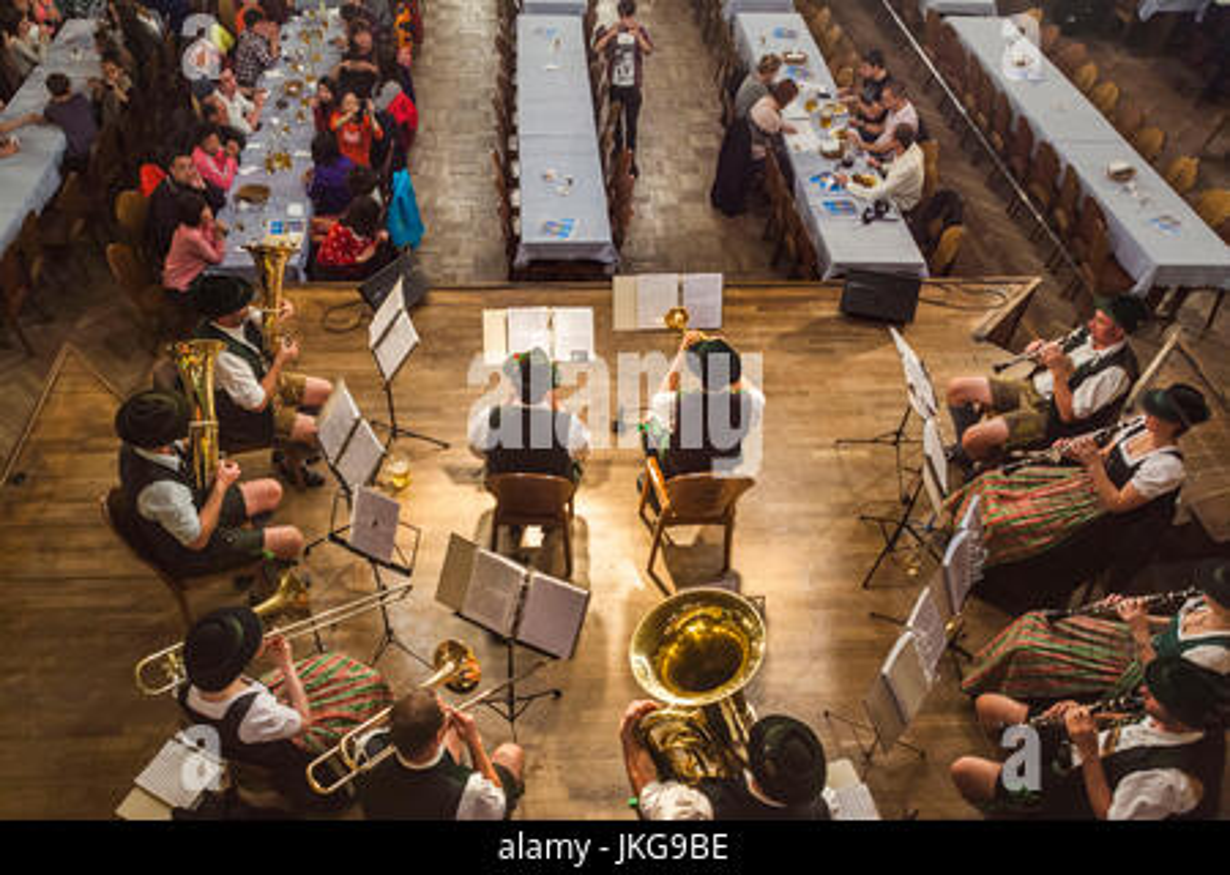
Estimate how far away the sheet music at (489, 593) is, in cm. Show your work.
Edge pixels: (503, 556), (484, 629)
Physical size ≈ 32.5 cm
Size in the image = √((503 − 484)² + (629 − 556)²) = 75 px
Focal length ≈ 930 px
Distance = focal length × physical size ÷ size in the image = 930 × 32.5 ÷ 75 = 403.0 cm
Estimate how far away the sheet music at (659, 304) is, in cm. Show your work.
Edge pixels: (657, 273), (657, 329)
Physical size ≈ 34.9 cm
Size in the image = 329 − 273 = 56 px
Distance = focal length × physical size ÷ size in the image = 930 × 34.9 ÷ 56 = 579.6 cm
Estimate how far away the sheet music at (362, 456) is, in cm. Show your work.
Edge pixels: (374, 431), (345, 490)
Physical size ≈ 32.2 cm
Size in the image = √((374 − 345)² + (490 − 431)²) = 66 px
Distance = focal length × physical size ÷ size in the image = 930 × 32.2 ÷ 66 = 453.7 cm
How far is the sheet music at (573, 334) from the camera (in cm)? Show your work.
Edge pixels: (573, 306), (573, 361)
Physical size ≈ 35.4 cm
Size in the image = 361 − 306 = 55 px
Distance = focal length × physical size ÷ size in the image = 930 × 35.4 ÷ 55 = 598.6 cm
